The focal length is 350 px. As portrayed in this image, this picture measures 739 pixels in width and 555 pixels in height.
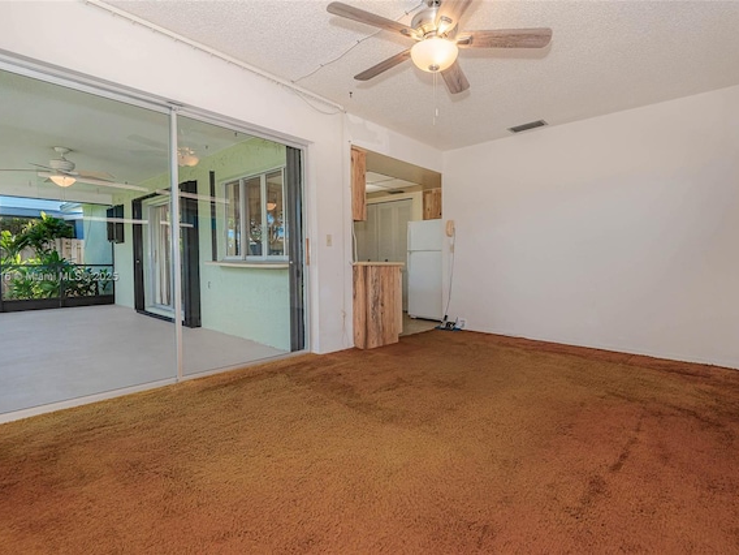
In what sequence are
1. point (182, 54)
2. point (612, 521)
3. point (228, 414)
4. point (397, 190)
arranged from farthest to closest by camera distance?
point (397, 190), point (182, 54), point (228, 414), point (612, 521)

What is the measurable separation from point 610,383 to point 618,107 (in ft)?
9.86

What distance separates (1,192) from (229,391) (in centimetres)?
212

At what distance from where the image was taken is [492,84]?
11.2ft

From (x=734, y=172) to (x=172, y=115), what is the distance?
517cm

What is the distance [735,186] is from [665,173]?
564 millimetres

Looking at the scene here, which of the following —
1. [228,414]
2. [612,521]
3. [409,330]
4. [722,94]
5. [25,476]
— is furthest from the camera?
[409,330]

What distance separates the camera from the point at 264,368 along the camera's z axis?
3394mm

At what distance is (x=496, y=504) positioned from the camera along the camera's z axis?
4.85 feet

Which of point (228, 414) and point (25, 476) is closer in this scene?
point (25, 476)

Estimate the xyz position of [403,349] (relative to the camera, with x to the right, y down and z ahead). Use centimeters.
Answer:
(40, 84, 412)

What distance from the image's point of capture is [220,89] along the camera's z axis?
9.90 feet

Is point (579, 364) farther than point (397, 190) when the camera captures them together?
No

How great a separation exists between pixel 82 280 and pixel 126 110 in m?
1.41

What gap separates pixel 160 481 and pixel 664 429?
284 cm

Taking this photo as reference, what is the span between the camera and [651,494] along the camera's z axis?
1556 mm

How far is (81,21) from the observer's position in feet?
7.54

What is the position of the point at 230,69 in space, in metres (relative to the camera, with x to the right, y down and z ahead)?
(-1.22, -1.82, 3.08)

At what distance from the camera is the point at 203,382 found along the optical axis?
2969mm

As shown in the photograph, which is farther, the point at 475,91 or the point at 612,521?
the point at 475,91

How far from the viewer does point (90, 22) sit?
2.34 metres

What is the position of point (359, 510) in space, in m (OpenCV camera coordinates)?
(-0.04, 0.95, 1.45)

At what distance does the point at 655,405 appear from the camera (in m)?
2.53
